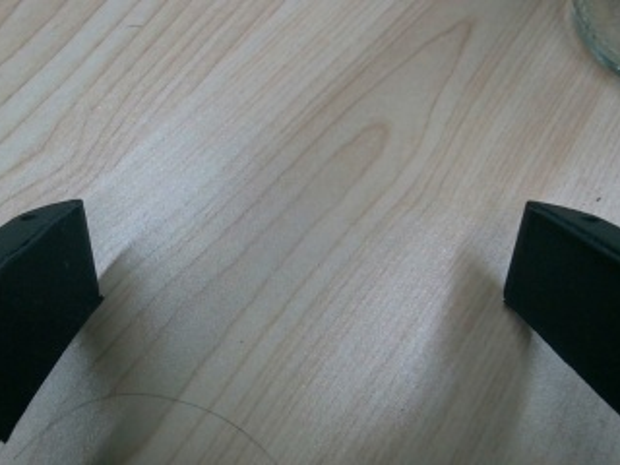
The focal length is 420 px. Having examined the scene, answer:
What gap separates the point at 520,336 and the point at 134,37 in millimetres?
129

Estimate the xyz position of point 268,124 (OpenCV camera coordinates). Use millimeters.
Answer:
(-11, -29, 112)

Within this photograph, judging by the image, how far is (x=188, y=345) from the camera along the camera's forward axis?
0.295 ft

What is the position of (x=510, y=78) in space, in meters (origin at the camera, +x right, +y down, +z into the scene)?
(0.057, -0.044, 0.125)

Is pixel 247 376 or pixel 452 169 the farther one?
pixel 452 169

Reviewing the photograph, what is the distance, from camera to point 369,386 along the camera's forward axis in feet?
0.297

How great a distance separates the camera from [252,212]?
103 mm

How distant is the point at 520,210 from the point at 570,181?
0.017 metres

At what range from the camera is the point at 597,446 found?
9.1 cm

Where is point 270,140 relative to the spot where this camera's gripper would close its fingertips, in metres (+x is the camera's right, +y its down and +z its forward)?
(-0.006, -0.020, 0.003)

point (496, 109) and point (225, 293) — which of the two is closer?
point (225, 293)

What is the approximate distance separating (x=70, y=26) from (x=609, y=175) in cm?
15.6

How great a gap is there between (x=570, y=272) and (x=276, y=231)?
5.9cm

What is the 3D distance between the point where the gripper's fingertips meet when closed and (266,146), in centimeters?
2.0

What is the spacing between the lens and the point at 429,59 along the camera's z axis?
0.125 m

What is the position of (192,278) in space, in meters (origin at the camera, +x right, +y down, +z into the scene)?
(-0.027, 0.011, 0.095)

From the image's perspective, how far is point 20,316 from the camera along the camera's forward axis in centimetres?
5.8

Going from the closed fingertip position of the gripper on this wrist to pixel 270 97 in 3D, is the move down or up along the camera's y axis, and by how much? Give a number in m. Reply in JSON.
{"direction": "up", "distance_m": 0.033}

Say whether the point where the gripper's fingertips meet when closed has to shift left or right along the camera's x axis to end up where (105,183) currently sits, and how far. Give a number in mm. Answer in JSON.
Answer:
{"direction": "left", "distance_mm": 47}

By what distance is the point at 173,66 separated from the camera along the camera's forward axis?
0.117 metres

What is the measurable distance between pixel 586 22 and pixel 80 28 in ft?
0.484

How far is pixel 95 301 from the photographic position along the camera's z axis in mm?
88

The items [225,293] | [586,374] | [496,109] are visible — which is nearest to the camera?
[586,374]

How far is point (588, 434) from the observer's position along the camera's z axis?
9.2 cm

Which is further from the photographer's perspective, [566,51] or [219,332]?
[566,51]

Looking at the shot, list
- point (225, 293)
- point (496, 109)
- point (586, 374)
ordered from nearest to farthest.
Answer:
point (586, 374), point (225, 293), point (496, 109)

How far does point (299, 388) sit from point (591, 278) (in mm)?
57
